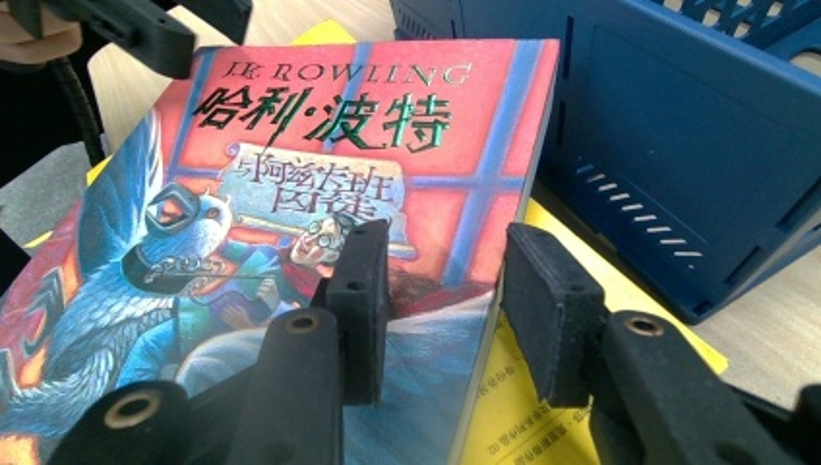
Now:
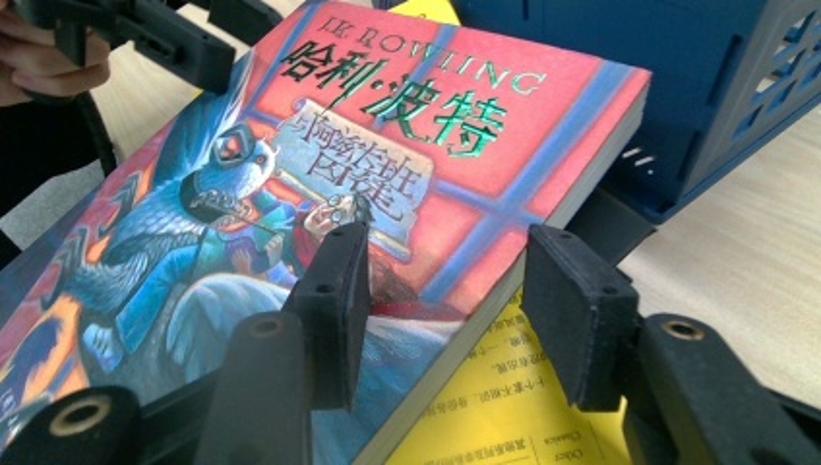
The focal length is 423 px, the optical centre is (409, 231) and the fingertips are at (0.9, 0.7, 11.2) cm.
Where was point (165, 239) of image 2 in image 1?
[127, 326]
